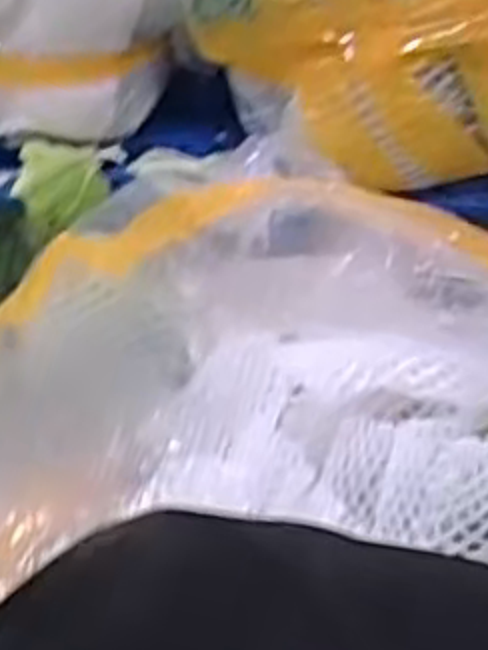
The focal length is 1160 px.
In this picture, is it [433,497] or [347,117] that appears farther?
[347,117]

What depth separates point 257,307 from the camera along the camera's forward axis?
2.961ft

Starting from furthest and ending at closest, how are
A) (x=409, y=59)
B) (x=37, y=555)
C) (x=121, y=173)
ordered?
(x=121, y=173)
(x=409, y=59)
(x=37, y=555)

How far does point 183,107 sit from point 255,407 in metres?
0.407

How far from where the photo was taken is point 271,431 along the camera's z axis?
2.710 feet

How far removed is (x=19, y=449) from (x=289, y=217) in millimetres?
274

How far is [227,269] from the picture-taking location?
3.007 feet

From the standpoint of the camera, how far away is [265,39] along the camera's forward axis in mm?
932

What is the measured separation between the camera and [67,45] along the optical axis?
101.5 centimetres

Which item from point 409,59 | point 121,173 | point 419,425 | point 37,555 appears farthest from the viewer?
point 121,173

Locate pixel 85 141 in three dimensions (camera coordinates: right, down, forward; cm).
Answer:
(-14.9, -17.4, 111.2)

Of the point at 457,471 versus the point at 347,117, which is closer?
the point at 457,471

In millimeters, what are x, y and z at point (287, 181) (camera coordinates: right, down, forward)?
(32, -108, 866)

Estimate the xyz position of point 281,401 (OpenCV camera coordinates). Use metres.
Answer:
(0.026, 0.054, 0.822)

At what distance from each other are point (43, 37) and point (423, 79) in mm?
332

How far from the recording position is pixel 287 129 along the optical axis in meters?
0.907

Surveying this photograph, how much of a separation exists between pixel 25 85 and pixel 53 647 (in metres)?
0.629

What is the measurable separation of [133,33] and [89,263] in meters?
0.200

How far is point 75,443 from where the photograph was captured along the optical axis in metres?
0.916

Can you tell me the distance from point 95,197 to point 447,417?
0.403 meters

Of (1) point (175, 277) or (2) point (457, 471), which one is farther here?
(1) point (175, 277)

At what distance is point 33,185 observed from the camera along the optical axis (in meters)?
1.095

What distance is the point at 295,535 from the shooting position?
0.586 metres
